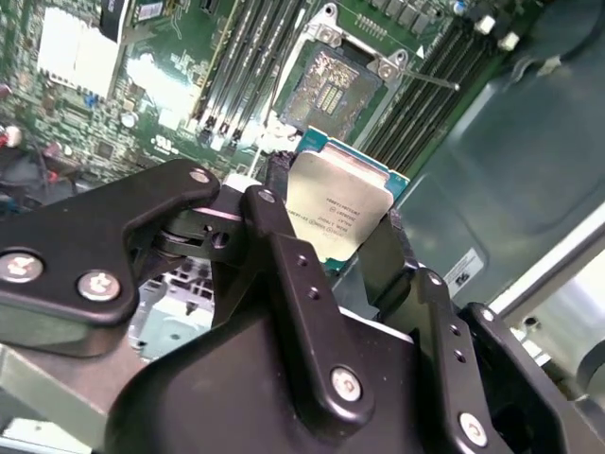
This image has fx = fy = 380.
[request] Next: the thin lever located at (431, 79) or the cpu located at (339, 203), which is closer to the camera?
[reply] The cpu.
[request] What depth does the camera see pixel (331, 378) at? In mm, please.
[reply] 61 mm.
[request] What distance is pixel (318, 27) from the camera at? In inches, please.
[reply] 9.3 in.
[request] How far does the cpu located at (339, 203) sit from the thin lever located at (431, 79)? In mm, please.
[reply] 157 mm.
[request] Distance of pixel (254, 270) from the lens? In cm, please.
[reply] 9.1 cm.
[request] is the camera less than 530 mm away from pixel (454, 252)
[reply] Yes.
